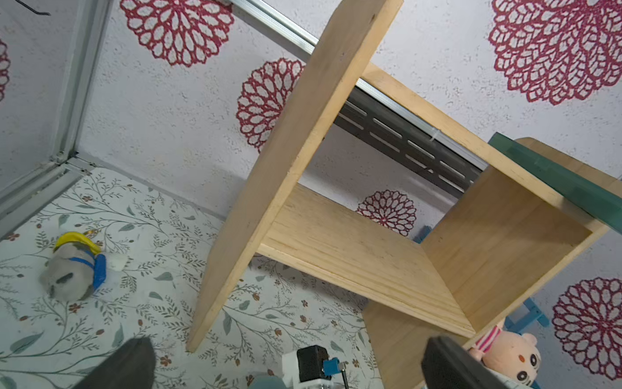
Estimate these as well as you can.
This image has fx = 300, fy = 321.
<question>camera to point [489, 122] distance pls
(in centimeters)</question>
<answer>around 67.4 cm</answer>
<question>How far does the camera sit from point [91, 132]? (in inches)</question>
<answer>around 24.5 in</answer>
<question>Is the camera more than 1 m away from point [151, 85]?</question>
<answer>no</answer>
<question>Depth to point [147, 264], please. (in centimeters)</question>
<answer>around 48.8 cm</answer>
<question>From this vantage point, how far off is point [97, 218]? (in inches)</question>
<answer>around 19.9 in</answer>
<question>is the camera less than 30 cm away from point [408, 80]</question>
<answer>no</answer>
